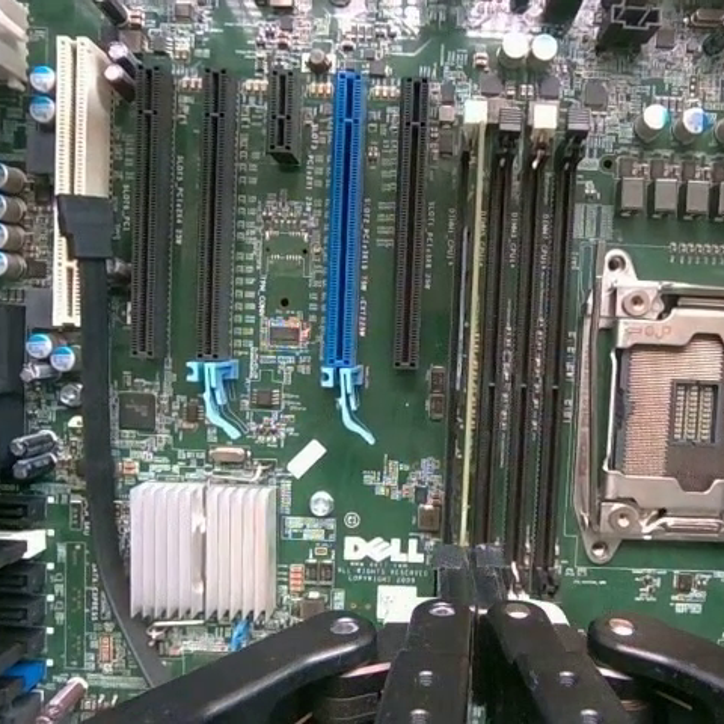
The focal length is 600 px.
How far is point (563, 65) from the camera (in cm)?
19.0
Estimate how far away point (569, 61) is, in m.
0.19
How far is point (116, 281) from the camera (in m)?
0.19
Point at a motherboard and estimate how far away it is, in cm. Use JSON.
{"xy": [465, 270], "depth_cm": 18.8}
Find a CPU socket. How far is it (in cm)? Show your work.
Position in the image: (706, 385)
Edges: (691, 541), (705, 286)
Size in the image = √((705 - 691)² + (541 - 286)²) = 255 px
Real size ≈ 8.3 cm
Depth = focal length · real size / size in the image = 600 · 8.3 / 255 = 19.5 cm
